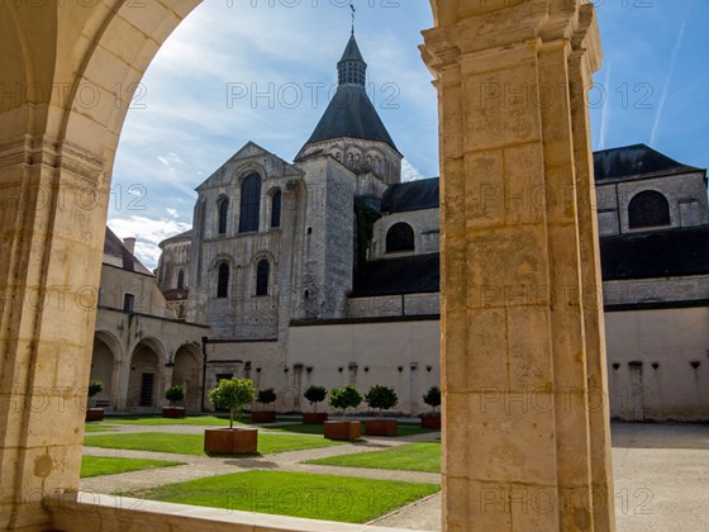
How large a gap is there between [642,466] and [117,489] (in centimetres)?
738

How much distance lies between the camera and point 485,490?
8.01ft

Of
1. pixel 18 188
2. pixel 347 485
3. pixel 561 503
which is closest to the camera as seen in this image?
pixel 561 503

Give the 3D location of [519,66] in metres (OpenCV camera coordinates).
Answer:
(0.78, -0.94, 2.75)

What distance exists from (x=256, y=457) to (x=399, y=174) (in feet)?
107

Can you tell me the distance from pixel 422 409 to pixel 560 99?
837 inches

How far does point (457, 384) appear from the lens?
260 centimetres

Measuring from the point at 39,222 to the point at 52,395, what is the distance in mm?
1239

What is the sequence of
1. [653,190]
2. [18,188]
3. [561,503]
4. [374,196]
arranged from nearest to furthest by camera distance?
[561,503], [18,188], [653,190], [374,196]

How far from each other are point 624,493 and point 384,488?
8.87 ft

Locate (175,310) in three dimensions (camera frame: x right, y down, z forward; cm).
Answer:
(-1200, 301, 3922)

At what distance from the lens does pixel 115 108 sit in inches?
181

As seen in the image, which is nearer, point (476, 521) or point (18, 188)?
point (476, 521)

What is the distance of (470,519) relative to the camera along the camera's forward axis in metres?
2.46

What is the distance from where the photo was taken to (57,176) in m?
4.34

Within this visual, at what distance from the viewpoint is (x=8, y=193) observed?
14.3 feet

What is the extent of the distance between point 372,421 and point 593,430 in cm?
1291

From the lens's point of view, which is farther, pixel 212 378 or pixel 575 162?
pixel 212 378

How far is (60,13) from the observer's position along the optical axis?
422 centimetres

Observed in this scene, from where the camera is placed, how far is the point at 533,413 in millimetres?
2410

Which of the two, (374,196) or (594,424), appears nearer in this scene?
(594,424)

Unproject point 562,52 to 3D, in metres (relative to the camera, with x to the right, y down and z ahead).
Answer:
(0.97, -1.00, 2.74)

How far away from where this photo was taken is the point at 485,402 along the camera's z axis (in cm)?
250
